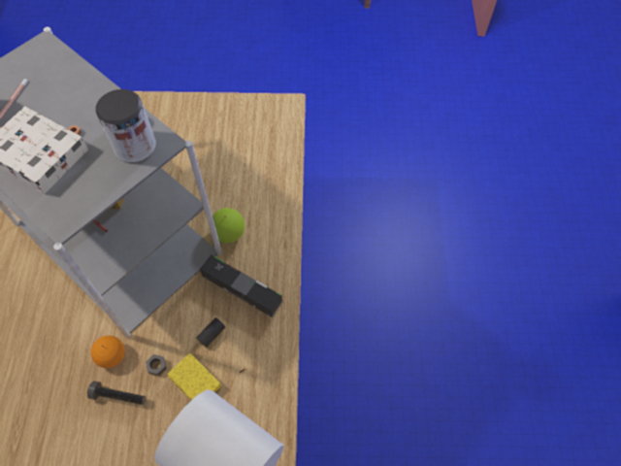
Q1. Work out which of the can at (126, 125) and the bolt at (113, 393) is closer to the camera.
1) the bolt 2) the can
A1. 2

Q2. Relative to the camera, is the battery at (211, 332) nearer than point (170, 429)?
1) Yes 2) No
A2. 2

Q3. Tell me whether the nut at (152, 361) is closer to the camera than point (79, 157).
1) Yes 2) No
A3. 2

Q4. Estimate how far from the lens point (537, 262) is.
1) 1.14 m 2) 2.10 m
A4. 2

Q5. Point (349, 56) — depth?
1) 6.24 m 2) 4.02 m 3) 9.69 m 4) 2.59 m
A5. 4

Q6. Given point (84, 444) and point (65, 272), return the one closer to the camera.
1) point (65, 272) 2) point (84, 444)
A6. 2

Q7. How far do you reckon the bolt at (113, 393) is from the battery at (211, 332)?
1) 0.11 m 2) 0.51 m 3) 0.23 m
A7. 3

